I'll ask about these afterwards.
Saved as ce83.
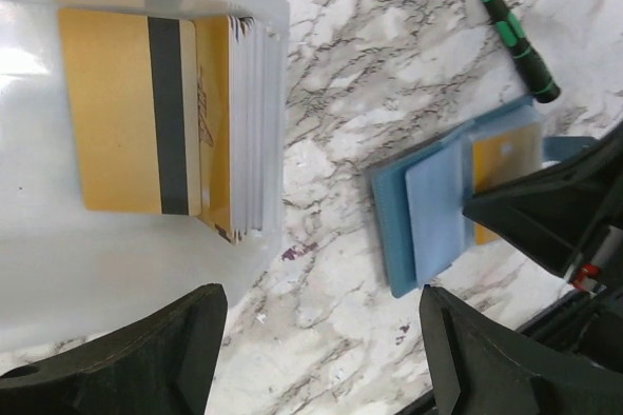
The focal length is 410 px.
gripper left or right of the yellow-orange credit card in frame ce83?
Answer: Right
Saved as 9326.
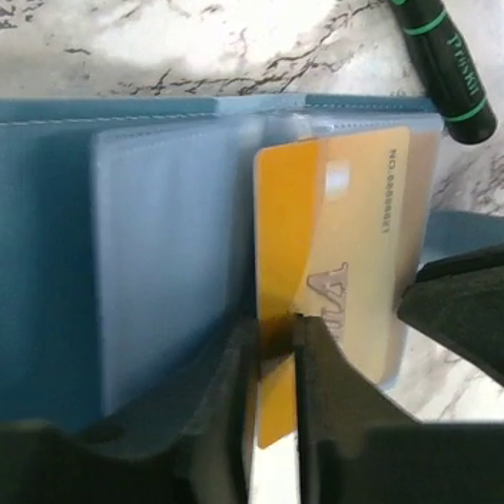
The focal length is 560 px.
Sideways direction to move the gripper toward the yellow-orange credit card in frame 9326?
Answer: Right
